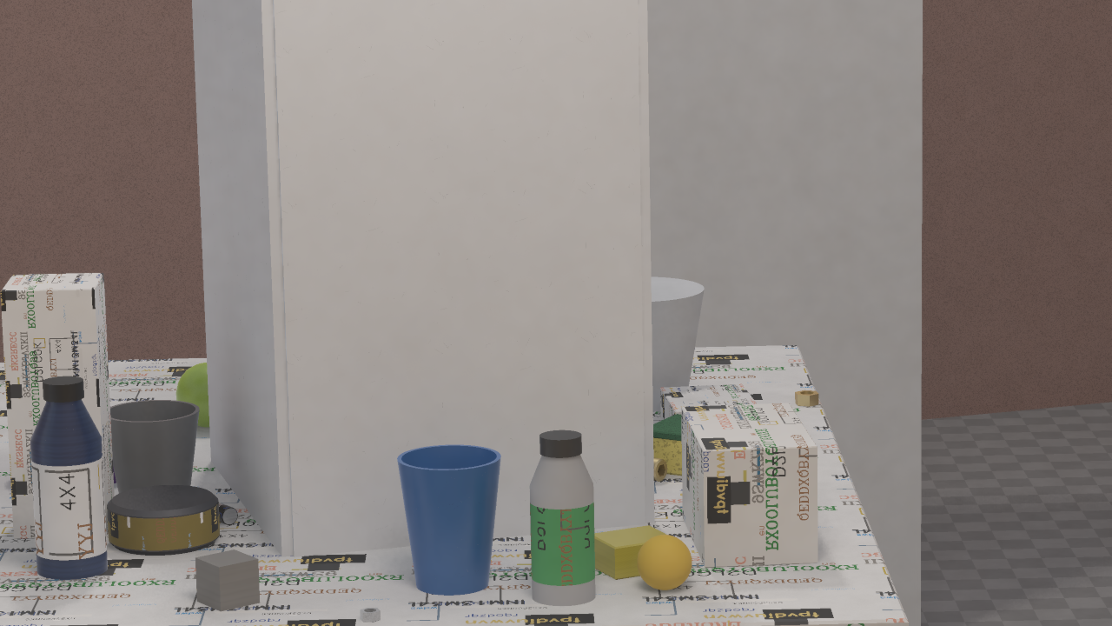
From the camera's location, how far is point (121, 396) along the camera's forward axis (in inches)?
119.77

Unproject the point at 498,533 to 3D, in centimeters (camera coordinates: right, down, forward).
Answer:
(-4.4, 16.8, 254.2)

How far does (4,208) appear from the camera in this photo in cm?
545.2

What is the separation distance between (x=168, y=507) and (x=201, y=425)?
0.393m

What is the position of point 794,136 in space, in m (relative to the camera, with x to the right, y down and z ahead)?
(0.327, -0.242, 4.553)

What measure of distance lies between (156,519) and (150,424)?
129mm

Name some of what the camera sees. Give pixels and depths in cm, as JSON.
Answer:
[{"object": "box", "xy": [749, 485], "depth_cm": 244.0}, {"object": "bottle", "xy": [562, 522], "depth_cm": 235.0}]

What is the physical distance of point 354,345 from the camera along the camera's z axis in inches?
97.74

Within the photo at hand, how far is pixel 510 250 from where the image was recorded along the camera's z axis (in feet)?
8.207

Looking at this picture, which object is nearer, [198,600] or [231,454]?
[198,600]

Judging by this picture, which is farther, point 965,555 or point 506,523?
point 965,555

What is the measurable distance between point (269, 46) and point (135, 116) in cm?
310.1

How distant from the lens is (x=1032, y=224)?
600.1 centimetres

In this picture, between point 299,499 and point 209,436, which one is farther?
point 209,436

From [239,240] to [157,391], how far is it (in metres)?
0.506

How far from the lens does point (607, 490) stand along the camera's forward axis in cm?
256.0

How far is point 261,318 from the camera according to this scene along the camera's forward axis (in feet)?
8.239

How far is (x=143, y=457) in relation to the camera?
262.0 cm
